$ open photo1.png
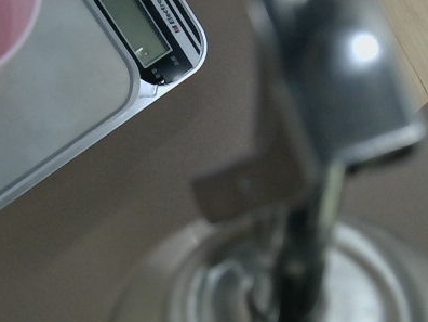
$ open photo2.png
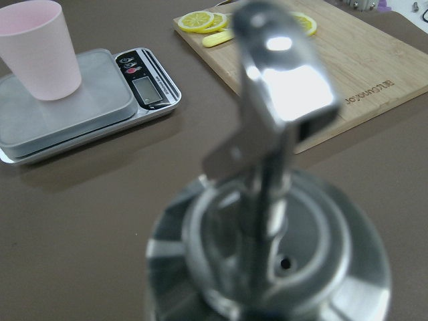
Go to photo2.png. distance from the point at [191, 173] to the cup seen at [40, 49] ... 18.5 cm
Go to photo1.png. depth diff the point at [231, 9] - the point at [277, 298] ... 19.7 cm
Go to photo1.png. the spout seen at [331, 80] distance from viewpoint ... 14.2 cm
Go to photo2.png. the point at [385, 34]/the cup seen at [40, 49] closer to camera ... the cup seen at [40, 49]
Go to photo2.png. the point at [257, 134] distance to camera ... 9.1 cm
